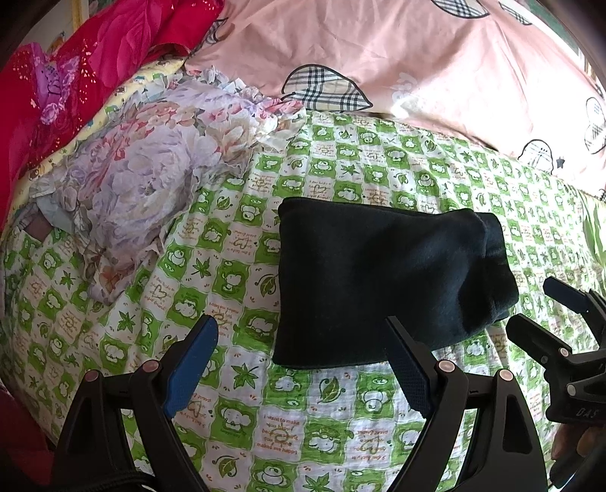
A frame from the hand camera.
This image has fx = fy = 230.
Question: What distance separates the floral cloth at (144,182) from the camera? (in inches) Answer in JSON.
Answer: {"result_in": 9.4}

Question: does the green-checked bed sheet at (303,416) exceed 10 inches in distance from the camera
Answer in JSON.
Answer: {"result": false}

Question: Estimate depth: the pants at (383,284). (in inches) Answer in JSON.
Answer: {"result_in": 7.1}

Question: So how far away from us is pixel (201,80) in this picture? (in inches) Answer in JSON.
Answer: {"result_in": 14.5}

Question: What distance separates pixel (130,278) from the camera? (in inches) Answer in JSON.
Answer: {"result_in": 8.2}

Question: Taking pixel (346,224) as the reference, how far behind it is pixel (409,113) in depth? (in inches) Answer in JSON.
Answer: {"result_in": 5.5}

